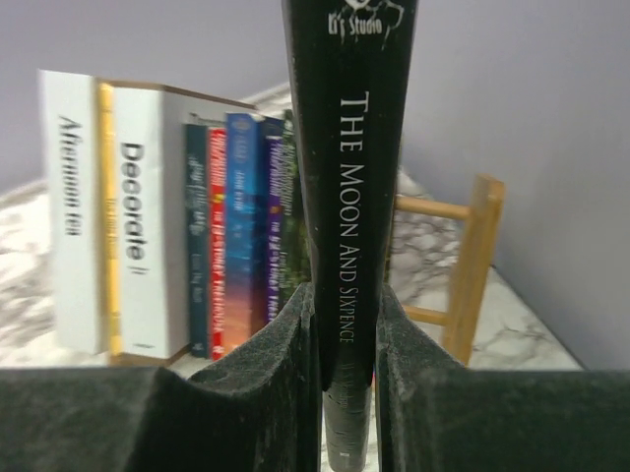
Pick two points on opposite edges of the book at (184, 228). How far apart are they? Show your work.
True size: about 20.6 cm
Edges: (182, 89), (186, 346)
Size in the image = sqrt((186 - 182)^2 + (346 - 89)^2) = 257 px
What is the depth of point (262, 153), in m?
0.31
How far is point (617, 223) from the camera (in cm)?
37.6
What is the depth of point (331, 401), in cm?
12.4
